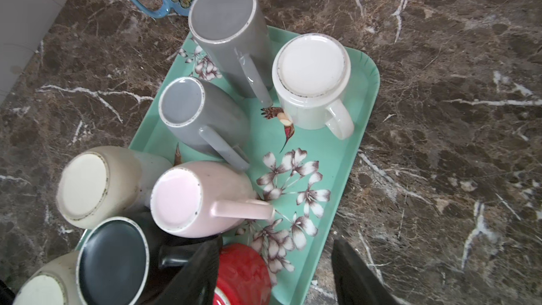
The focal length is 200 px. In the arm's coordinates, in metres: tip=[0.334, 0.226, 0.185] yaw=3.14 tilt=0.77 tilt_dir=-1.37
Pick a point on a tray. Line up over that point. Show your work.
Tray: at (288, 240)
Going straight down, the gripper lands at: (301, 220)
Error right in the picture: about -0.016 m
Error up in the picture: about -0.022 m
Picture right, in the arm's axes = (cos(yaw), sin(yaw)) = (cos(3.14), sin(3.14)) = (-1.000, 0.002)
Picture up, in the arm's axes = (-sin(yaw), cos(yaw)) = (-0.002, -1.000)
Move = error right * picture right + error up * picture up = -0.016 * (-1.000, 0.002) + (-0.022) * (-0.002, -1.000) = (0.016, 0.022) m
Target = tip + move = (0.334, 0.226) + (0.016, 0.022) = (0.350, 0.248) m
Distance to move = sqrt(0.016^2 + 0.022^2) = 0.027 m
Lined up before the move (within 0.02 m)? 0.027 >= 0.02, so no
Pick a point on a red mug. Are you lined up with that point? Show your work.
Red mug: at (243, 283)
Going straight down, the gripper lands at: (301, 220)
Error right in the picture: about -0.051 m
Error up in the picture: about -0.048 m
Picture right, in the arm's axes = (cos(yaw), sin(yaw)) = (cos(3.14), sin(3.14)) = (-1.000, 0.002)
Picture up, in the arm's axes = (-sin(yaw), cos(yaw)) = (-0.002, -1.000)
Move = error right * picture right + error up * picture up = -0.051 * (-1.000, 0.002) + (-0.048) * (-0.002, -1.000) = (0.051, 0.048) m
Target = tip + move = (0.334, 0.226) + (0.051, 0.048) = (0.385, 0.274) m
Distance to move = sqrt(0.051^2 + 0.048^2) = 0.070 m
Lined up (within 0.02 m)? 0.070 >= 0.02, so no
